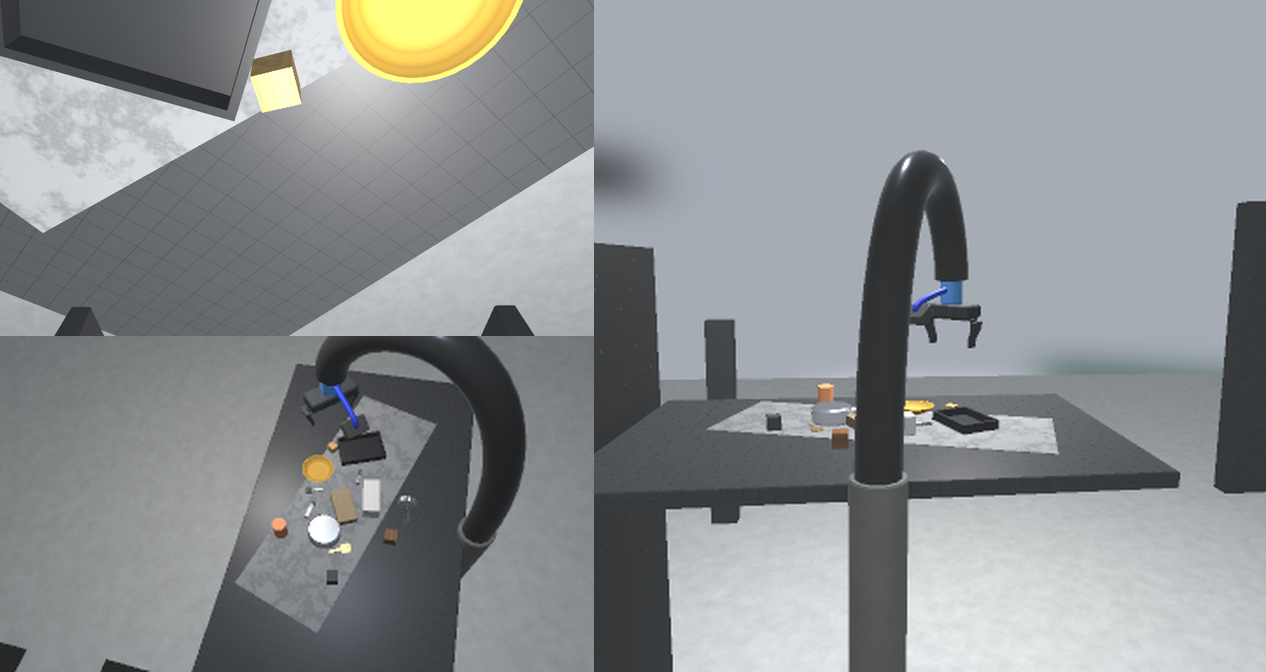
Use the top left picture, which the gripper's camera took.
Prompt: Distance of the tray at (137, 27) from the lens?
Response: 21.7 cm.

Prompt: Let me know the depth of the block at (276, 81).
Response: 21.8 cm.

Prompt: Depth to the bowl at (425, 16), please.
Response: 21.8 cm.

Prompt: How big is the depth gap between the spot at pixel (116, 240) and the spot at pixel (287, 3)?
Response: 10.7 cm.

